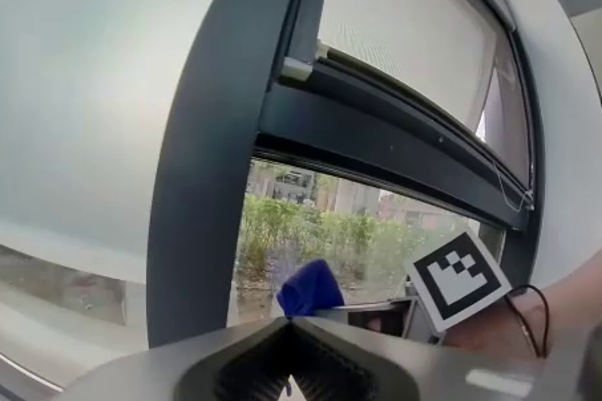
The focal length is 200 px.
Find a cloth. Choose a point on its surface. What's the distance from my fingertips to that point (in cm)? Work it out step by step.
Where the fingertips would meet: at (308, 315), depth ≈ 11.0 cm
Cloth: at (308, 286), depth ≈ 21.4 cm
Ahead = object depth - fingertip depth = 21.4 - 11.0 = 10.4 cm
Right of the fingertips ≈ 0.8 cm
Down from the fingertips ≈ 1.6 cm
Total distance = √(ahead² + right² + down²) = √(10.4² + 0.8² + 1.6²) = 10.6 cm
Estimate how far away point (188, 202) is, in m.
0.155
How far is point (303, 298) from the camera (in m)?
0.209
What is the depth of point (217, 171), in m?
0.158
